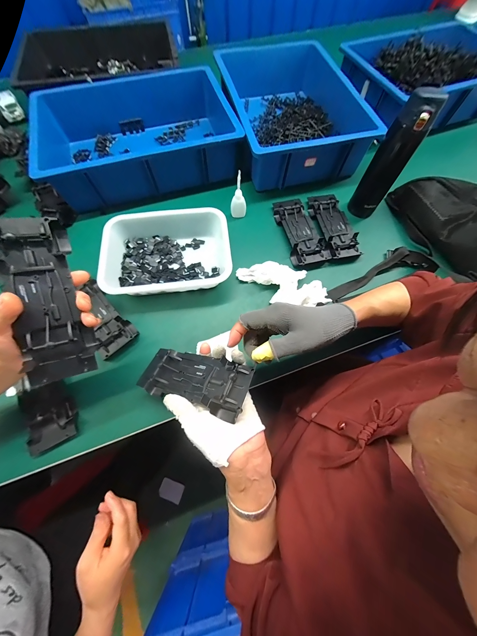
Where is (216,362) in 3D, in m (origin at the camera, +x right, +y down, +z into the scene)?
(-0.032, 0.065, 0.320)

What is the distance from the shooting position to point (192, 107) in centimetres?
63.5

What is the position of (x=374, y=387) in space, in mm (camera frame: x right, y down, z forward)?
(174, 90, 283)

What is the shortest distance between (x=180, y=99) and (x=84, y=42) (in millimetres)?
400

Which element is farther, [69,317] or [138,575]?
[138,575]

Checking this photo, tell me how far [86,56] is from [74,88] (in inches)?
12.39

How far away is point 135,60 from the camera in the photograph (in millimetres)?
733

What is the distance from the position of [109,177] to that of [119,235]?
0.418 feet

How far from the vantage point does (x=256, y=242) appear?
1.789 ft

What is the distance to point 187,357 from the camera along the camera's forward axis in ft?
1.148

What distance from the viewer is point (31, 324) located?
26.3cm

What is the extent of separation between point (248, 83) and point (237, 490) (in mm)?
1145

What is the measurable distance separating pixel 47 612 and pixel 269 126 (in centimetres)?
117.5

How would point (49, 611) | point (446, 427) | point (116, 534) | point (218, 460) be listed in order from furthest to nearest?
point (49, 611) > point (116, 534) > point (218, 460) > point (446, 427)

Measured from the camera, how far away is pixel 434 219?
1.594ft

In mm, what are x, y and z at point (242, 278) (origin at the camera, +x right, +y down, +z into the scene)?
(9, -84, 472)

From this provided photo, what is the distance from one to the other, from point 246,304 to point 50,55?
3.288 feet

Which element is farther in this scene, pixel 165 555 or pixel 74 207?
pixel 165 555

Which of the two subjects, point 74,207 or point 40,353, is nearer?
point 40,353

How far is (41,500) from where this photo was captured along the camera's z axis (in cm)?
64.2

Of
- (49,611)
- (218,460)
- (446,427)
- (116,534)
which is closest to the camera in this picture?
(446,427)

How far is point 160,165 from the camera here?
488 mm

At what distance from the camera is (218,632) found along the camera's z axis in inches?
16.29
